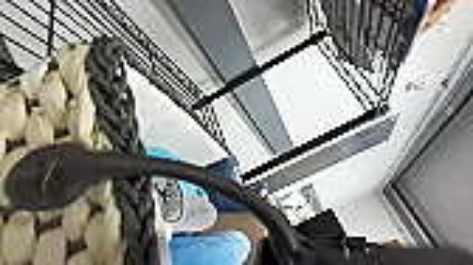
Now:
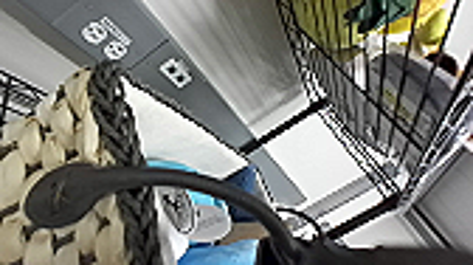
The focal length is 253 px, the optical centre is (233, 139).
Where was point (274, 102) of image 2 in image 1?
[278, 31]
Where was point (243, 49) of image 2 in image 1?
out of view
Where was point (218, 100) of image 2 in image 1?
[230, 12]
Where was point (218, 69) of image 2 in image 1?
out of view
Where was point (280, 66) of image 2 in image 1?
out of view
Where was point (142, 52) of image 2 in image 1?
out of view
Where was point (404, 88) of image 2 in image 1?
out of view
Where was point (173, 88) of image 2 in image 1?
out of view
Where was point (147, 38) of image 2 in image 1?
out of view
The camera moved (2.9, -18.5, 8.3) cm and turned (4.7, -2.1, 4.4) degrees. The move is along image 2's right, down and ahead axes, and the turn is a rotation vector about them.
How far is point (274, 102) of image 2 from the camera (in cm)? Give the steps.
In image 1: (278, 31)
Lens distortion: small
Without the rotation = (278, 31) rotated by (-4.7, 2.1, -4.4) degrees = (279, 51)
Shift in y = 51 - 102 = -51 px
Pixels from centre = 51 - 139 = -88 px
Depth = (focal length * move down - pixels from centre * move ahead) / shift = (253 * (-18.5) - (-88) * 8.3) / (-51) = (-4680.5 - (-730.4)) / (-51) = -3950.1 / (-51) = 77.5 cm
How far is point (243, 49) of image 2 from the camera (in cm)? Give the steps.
In image 1: out of view, so can't triangulate
Depth by eye: about 57.7 cm
